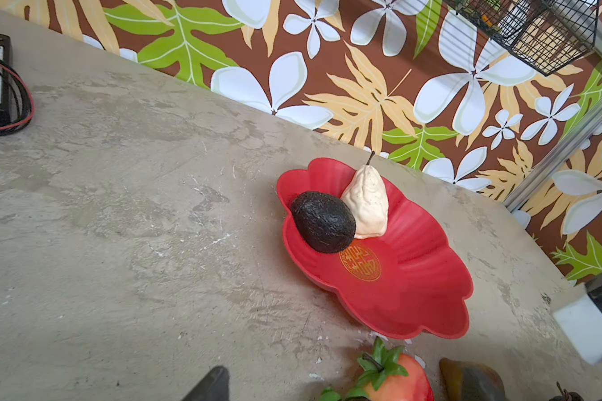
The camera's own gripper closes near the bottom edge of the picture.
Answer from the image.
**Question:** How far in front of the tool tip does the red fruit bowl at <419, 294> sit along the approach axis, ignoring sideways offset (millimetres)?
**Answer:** The red fruit bowl at <419, 294> is 232 mm ahead.

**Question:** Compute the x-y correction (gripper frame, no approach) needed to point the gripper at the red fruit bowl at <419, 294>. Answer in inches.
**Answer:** Aligning the claw with the red fruit bowl at <419, 294> in the gripper's own frame takes 3.8 in to the right and 6.4 in down.

